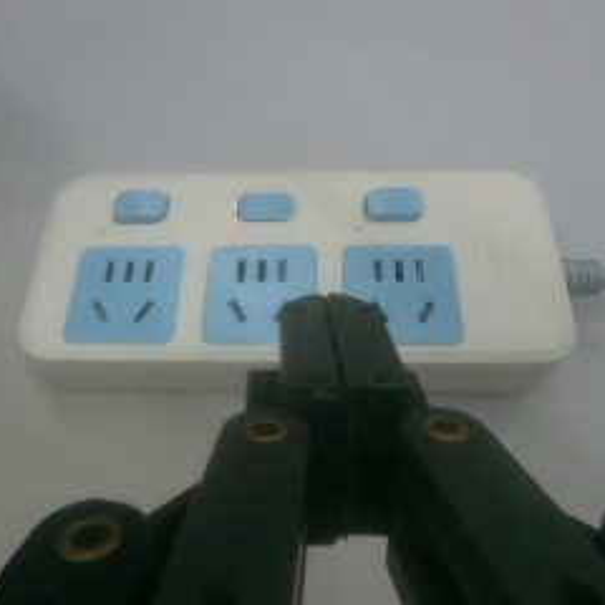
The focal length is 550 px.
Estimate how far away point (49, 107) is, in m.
0.249
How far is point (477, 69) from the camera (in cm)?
24.9
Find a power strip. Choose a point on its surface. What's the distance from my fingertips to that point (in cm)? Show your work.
Where the fingertips would meet: pixel (319, 334), depth ~ 11.2 cm
Power strip: pixel (177, 253), depth ~ 17.5 cm
Forward = object depth - fingertip depth = 17.5 - 11.2 = 6.3 cm
Right of the fingertips ~ -4.0 cm
Down from the fingertips ~ -2.2 cm
Total distance = sqrt(forward**2 + right**2 + down**2) = sqrt(6.3**2 + (-4.0)**2 + (-2.2)**2) = 7.8 cm
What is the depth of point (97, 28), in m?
0.272
